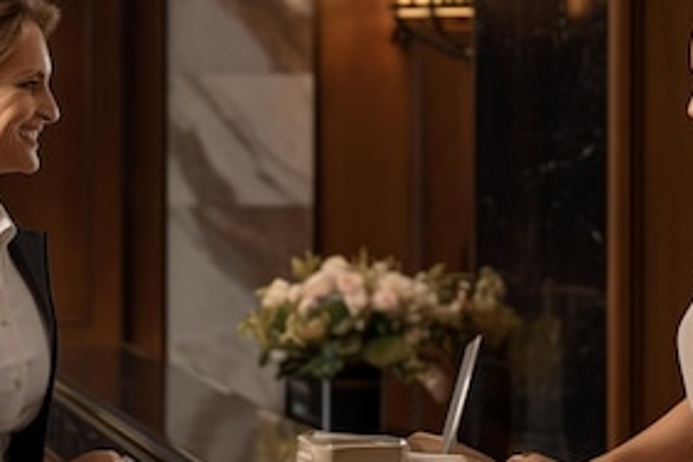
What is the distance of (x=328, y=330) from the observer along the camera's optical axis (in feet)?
21.7

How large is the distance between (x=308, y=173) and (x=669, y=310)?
4.15m

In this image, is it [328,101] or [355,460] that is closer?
[355,460]

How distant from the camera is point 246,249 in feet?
30.7

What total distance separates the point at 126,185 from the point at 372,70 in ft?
4.86

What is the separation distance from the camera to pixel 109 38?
33.7ft

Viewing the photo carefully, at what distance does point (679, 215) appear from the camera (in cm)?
526

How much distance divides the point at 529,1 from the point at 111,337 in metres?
4.75

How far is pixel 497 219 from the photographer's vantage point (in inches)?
248

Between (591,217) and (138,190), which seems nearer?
(591,217)

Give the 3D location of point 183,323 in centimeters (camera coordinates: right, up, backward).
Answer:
(-63, -36, -936)

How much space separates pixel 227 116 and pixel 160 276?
68cm

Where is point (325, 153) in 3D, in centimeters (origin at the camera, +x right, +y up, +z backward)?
(-8, 30, -938)

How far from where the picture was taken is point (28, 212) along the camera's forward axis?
10.3 meters

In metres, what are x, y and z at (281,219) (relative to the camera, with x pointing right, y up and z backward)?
(-0.25, 0.04, -9.36)

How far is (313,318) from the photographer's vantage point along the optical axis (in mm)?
6631

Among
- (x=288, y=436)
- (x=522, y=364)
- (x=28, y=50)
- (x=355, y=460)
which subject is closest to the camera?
(x=355, y=460)

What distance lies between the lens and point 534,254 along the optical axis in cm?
599

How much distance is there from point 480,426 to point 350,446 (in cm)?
378

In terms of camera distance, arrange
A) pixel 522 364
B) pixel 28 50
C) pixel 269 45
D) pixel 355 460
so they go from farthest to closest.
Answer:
pixel 269 45 > pixel 522 364 > pixel 28 50 > pixel 355 460

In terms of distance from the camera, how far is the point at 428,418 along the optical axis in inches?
318

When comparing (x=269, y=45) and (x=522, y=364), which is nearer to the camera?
(x=522, y=364)

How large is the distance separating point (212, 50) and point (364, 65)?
1.94ft
